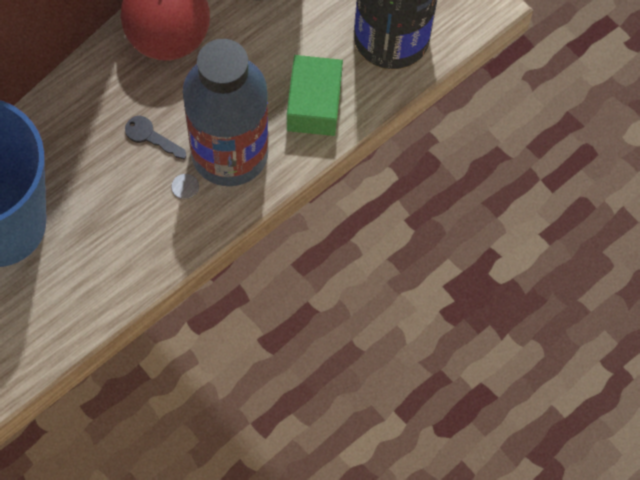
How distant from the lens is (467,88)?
6.297 feet

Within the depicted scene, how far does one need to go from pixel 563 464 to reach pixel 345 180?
0.470 meters

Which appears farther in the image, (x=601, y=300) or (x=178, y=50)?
(x=601, y=300)

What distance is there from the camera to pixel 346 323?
1779 millimetres

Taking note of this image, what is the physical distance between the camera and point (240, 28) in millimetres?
961

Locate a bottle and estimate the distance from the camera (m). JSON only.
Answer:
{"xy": [226, 114], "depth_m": 0.832}

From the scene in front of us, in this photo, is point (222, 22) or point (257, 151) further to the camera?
point (222, 22)

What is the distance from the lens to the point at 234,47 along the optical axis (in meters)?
0.818

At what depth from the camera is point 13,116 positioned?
833 mm

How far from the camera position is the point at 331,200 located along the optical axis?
184.7 centimetres

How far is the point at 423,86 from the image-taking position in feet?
3.106

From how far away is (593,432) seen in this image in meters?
1.731

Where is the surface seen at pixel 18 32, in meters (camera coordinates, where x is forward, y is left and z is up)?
(0.877, 0.191, 0.132)

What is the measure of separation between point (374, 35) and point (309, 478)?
2.938 ft

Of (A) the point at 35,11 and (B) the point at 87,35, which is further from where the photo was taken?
(B) the point at 87,35

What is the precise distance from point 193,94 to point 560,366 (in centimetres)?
103.5

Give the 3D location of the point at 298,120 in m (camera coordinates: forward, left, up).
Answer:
(0.914, 0.014, 0.079)

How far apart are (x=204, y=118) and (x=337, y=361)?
3.133 ft

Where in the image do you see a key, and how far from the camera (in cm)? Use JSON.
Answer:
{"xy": [151, 136], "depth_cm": 92.3}
